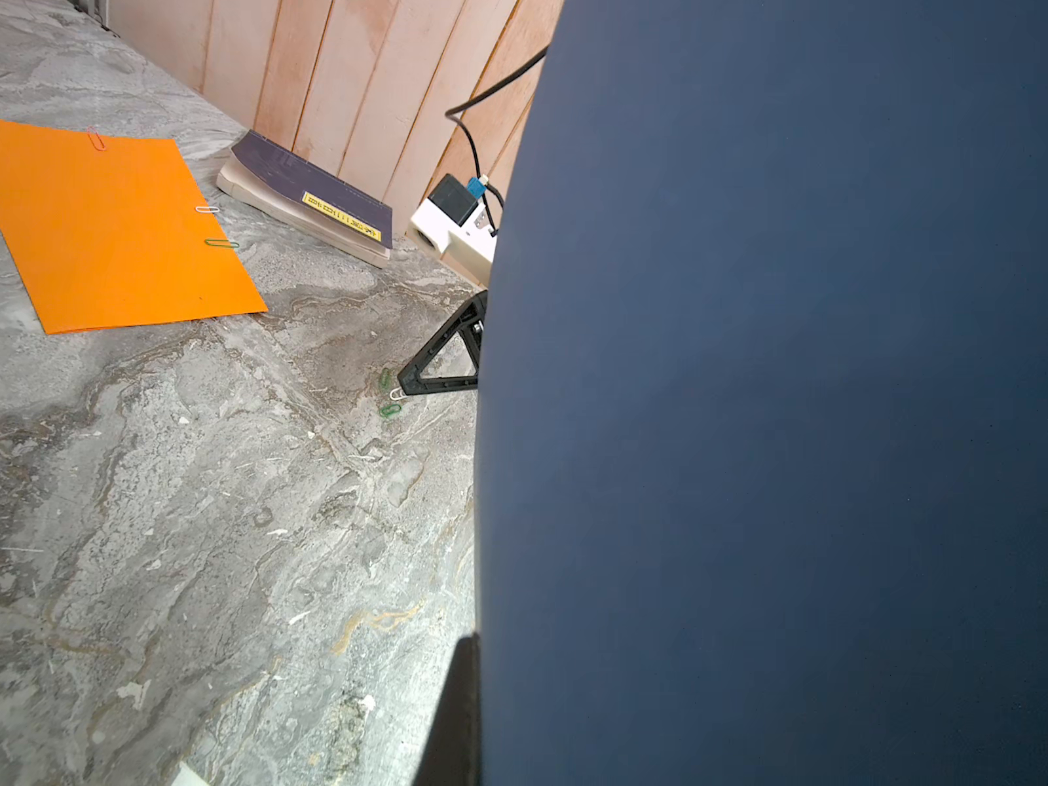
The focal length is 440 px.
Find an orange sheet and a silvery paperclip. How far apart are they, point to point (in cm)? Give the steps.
Orange sheet: pixel (100, 217), depth: about 35.5 cm
Silvery paperclip: pixel (207, 210), depth: about 41.9 cm
Difference in the image plane: about 5.6 cm
Depth difference = 41.9 - 35.5 = 6.4 cm
Distance = sqrt(difference in the image plane^2 + depth difference^2) = sqrt(5.6^2 + 6.4^2) = 8.5 cm
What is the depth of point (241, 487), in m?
0.300
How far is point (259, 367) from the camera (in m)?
0.359
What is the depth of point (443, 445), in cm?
42.0
